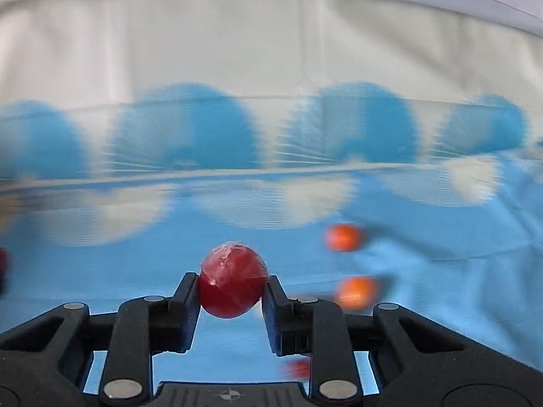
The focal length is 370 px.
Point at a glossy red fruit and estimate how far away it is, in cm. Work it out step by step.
Location: (233, 274)
Opposite edges: (217, 316), (244, 245)
Size in the image = √((244 − 217)² + (316 − 245)²) = 76 px
Physical size ≈ 2.9 cm
Depth = focal length × physical size ÷ size in the image = 370 × 2.9 ÷ 76 = 14.1 cm
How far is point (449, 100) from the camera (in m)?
0.568
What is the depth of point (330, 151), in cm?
60.8
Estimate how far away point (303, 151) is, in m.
0.608
